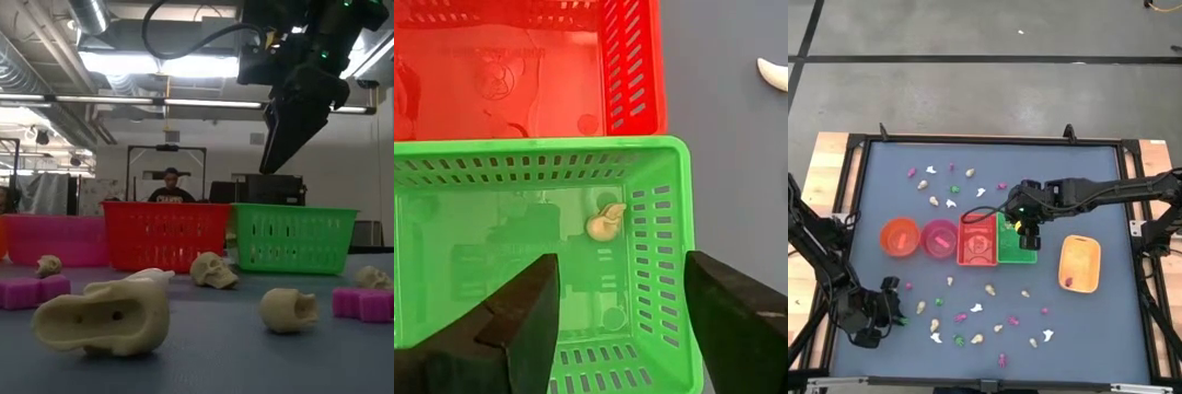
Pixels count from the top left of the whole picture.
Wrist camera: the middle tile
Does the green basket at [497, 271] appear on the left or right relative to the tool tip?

Left for the green basket at [497, 271].

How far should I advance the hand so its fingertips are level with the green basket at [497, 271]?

8.5cm.

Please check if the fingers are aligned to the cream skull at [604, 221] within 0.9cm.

no

